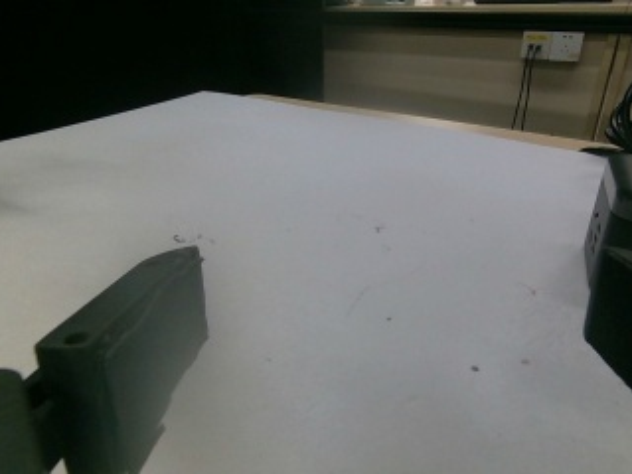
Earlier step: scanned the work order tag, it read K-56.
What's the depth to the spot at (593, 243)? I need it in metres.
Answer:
0.214 meters.
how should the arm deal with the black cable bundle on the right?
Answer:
Keep the fingers clear of the loops so they don't snag, and don't tug on the cable.
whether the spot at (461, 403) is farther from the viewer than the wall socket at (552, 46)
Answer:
No.
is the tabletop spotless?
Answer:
no, it has dark marks
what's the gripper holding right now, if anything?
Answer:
nothing, it's empty
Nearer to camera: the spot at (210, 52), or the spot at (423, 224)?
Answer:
The spot at (423, 224).
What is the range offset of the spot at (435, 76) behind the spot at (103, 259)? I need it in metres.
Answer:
1.242 meters.
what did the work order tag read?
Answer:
K-56
